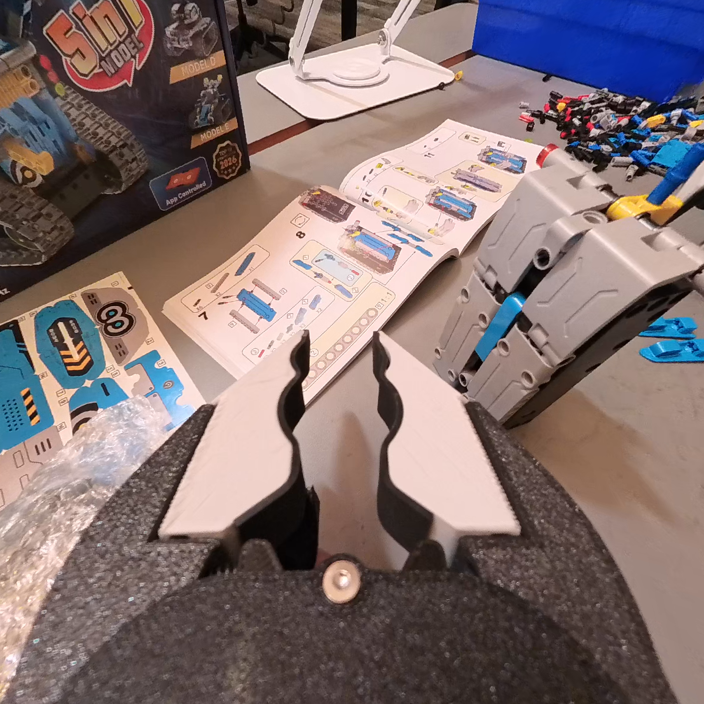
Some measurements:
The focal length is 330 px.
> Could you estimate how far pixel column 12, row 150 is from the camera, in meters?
0.192 m
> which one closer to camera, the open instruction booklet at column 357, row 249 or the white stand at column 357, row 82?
The open instruction booklet
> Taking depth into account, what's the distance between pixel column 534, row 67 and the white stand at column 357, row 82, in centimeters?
24.7 cm
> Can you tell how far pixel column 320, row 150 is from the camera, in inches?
13.8 in
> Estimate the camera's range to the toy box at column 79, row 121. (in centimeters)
20.8 cm
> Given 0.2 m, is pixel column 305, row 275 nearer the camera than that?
No
